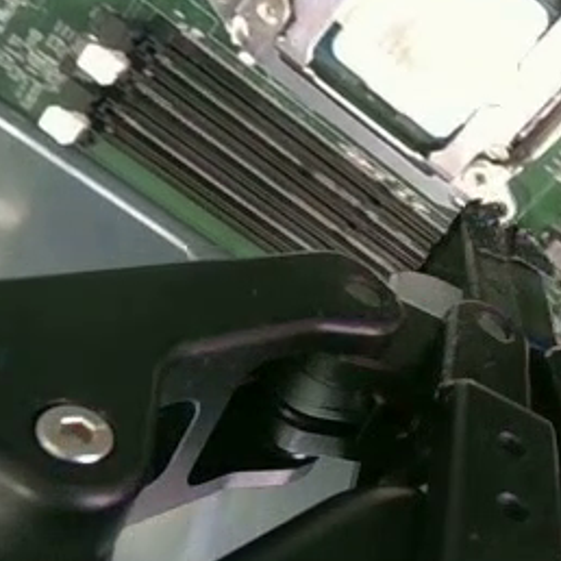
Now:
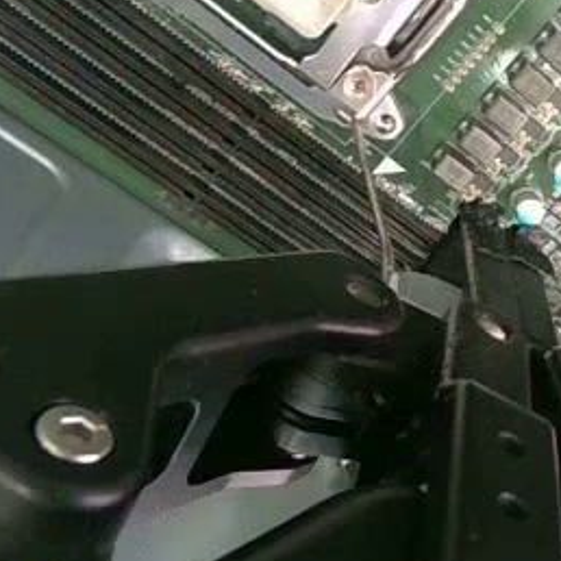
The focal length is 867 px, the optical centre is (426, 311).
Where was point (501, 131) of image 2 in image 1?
out of view
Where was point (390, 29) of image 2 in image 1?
[512, 129]
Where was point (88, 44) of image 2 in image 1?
[225, 137]
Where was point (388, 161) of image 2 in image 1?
hidden
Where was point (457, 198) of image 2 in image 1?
[559, 277]
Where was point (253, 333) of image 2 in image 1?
on the gripper
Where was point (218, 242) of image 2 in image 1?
hidden
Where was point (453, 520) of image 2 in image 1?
on the gripper
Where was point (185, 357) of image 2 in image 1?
on the gripper
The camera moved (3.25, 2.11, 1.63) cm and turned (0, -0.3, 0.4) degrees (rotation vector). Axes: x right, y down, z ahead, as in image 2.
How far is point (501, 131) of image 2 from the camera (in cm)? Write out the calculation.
Match in image 1: out of view, so can't triangulate
Depth ≈ 22.9 cm
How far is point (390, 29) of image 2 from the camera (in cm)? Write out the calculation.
Match in image 1: (512, 129)
Lens distortion: small
With the camera's turn undone = (512, 129) rotated by (0, 0.3, -0.4) degrees = (515, 128)
Parallax in x = 515 − 390 = 125 px
Pixels from centre = 515 − 426 = 89 px
Depth = (focal length × move right − pixels from centre × move ahead) / parallax = (867 × 3.25 − 89 × 1.63) / 125 = (2817.75 − 145.07) / 125 = 2672.68 / 125 = 21.4 cm
